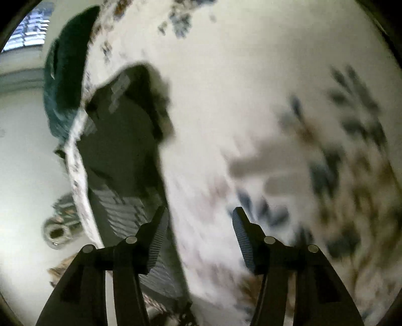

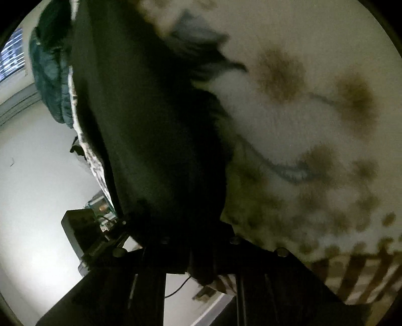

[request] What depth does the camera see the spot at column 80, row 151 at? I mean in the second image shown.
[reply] 52.0 inches
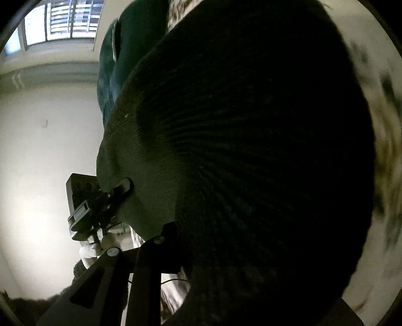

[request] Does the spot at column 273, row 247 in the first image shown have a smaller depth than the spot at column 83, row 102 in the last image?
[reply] yes
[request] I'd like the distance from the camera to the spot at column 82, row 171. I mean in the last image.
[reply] 55.4 inches
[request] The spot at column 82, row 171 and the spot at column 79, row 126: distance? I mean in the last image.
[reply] 22.7 inches
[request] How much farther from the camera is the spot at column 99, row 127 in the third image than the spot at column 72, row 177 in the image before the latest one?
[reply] 8.5 inches
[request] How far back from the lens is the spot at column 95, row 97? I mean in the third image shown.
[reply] 61.6 inches
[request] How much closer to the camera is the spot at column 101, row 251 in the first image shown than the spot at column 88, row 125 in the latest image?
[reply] 56.5 inches
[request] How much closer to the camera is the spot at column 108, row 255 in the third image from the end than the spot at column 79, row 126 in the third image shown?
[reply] 53.5 inches
